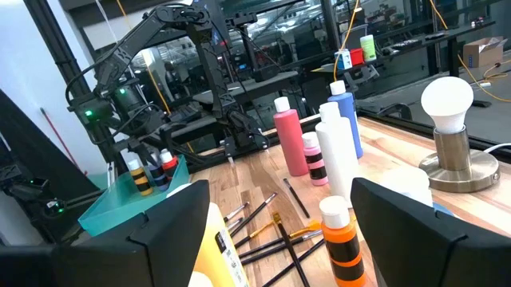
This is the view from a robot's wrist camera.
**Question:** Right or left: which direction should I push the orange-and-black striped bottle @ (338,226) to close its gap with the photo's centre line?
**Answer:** left

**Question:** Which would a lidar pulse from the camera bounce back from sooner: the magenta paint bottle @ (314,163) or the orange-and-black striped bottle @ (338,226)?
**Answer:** the orange-and-black striped bottle

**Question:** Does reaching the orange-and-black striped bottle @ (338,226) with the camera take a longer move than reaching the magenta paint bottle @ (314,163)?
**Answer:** no

